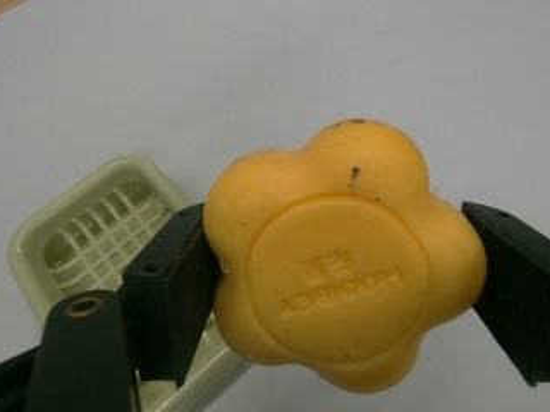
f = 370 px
### Which sits in front relative to the camera, the empty tray at pixel 91,234 or pixel 198,357?
pixel 198,357

### Which is farther out, pixel 248,330 or pixel 495,157?
pixel 495,157

### What is the true 3D distance from pixel 495,157 to the empty tray at pixel 91,234 in centimeters? Number only.
23.5

### Tell me the distance from the viewpoint to pixel 482,86. Measure in centimeters. Number only.
23.4

### Depth reading at pixel 399,71 in centimeters? Number only.
24.5

### What is the distance between the camera and pixel 262,95 in centimeters? Number only.
24.9

